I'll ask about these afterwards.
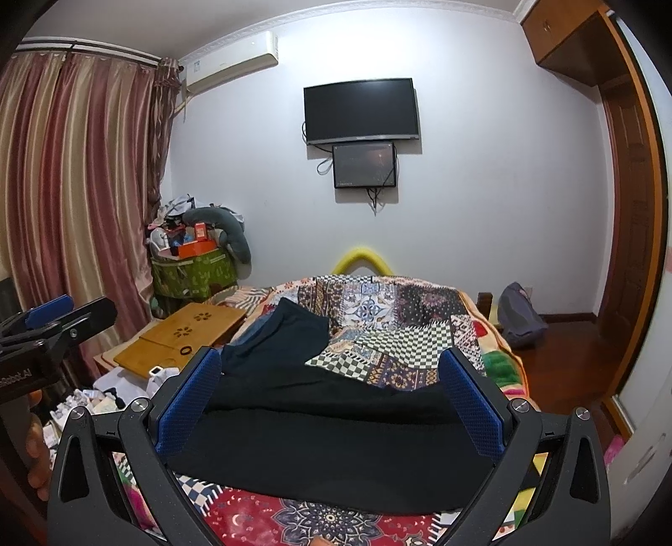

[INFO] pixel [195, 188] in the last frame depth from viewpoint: 6.3ft
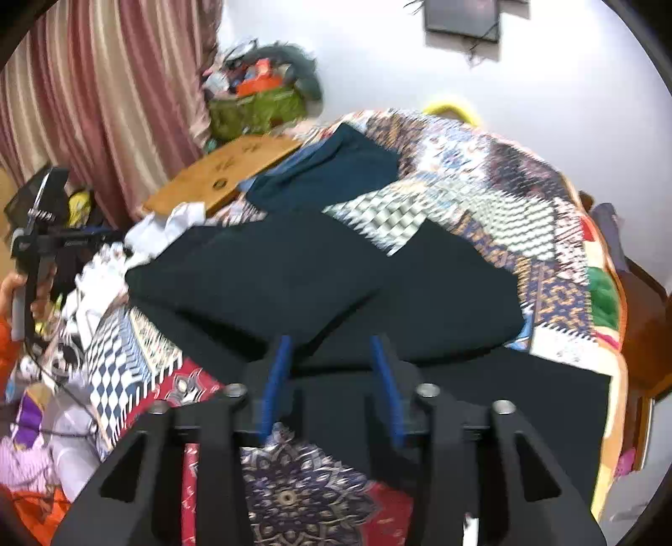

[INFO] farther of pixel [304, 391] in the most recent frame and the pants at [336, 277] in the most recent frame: the pants at [336, 277] in the most recent frame
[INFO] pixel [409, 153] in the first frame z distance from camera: 4.8ft
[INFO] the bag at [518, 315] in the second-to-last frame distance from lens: 4.3ft
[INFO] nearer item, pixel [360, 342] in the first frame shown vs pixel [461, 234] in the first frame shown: pixel [360, 342] in the first frame shown
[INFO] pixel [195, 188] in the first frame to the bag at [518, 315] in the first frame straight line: 8.7ft
